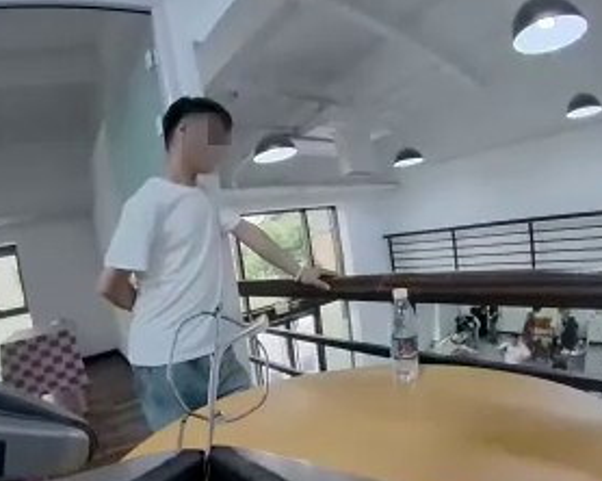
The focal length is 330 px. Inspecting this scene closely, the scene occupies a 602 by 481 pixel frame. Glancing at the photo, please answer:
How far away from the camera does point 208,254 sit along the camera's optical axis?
1.058m

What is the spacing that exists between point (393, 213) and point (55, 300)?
20.728ft

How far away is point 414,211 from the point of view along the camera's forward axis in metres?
6.672

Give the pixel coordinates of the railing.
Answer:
(564, 284)

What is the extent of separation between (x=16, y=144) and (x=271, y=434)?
4.289 metres

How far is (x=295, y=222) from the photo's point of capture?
19.957 ft

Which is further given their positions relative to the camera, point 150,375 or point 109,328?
point 109,328

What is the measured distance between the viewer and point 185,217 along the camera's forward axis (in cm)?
100.5

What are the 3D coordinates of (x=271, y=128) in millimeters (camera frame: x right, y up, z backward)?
(-407, 1735, -5060)

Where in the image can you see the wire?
(204, 386)

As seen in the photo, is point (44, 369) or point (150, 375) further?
point (44, 369)

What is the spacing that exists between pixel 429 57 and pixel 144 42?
14.282 ft

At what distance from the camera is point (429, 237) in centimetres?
646.1

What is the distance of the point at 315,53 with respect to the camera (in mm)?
3964

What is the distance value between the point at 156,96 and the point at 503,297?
145.0cm

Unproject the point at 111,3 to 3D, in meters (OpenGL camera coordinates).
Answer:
(-0.762, 1.102, -1.163)

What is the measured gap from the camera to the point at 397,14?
355.8 cm

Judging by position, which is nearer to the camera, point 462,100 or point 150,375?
point 150,375

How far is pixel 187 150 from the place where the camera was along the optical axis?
3.383 feet
